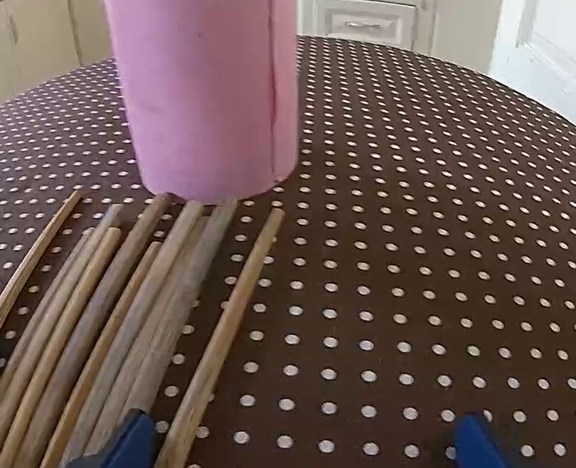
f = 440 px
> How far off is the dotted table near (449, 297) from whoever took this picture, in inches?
5.6
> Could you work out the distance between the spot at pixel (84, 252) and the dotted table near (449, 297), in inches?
5.4
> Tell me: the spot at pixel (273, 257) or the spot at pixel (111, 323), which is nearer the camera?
spot at pixel (111, 323)
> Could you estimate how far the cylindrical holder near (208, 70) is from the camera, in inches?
5.9
